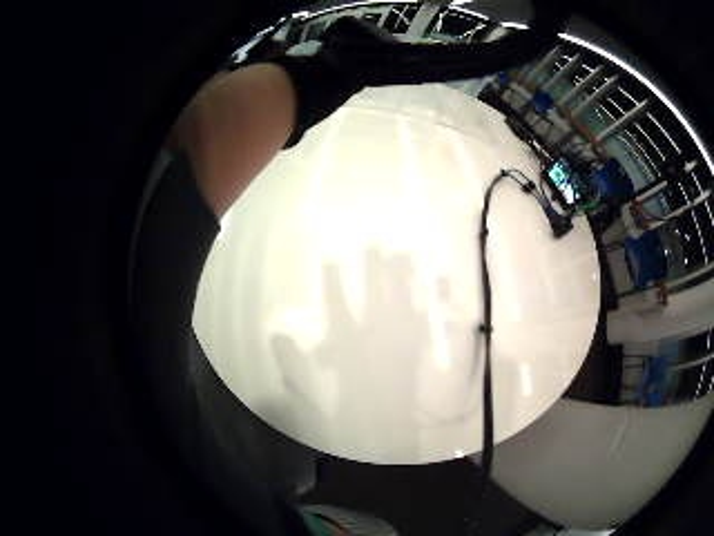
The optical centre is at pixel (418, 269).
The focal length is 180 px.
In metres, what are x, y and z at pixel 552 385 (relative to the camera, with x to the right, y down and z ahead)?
(0.215, 0.185, 0.202)

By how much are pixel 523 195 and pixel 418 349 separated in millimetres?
347

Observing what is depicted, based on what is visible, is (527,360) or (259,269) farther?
(527,360)

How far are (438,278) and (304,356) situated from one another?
160 mm

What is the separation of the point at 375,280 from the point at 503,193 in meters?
0.275

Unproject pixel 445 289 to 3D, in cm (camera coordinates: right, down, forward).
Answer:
(2.9, 2.1, 19.9)

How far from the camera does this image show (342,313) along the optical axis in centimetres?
16.0

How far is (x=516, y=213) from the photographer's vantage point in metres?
0.289

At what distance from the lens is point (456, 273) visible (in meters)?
0.209

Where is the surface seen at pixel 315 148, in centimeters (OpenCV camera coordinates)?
(-16.3, -19.3, 21.7)

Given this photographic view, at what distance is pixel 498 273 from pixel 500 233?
68mm

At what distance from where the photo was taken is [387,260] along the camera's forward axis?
0.625 ft

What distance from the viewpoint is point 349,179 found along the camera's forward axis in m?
0.211

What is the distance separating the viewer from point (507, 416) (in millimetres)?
170

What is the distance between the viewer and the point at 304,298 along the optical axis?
0.154 metres

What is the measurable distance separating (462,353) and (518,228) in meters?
0.223

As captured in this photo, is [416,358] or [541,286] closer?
[416,358]

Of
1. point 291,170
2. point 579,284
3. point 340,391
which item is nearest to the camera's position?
point 340,391

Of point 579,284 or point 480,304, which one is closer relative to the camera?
point 480,304

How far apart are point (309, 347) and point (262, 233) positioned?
0.459 feet

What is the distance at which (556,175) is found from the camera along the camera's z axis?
33.4 cm

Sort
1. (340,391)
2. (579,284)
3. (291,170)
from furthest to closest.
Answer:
(579,284)
(291,170)
(340,391)

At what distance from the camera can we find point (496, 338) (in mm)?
201
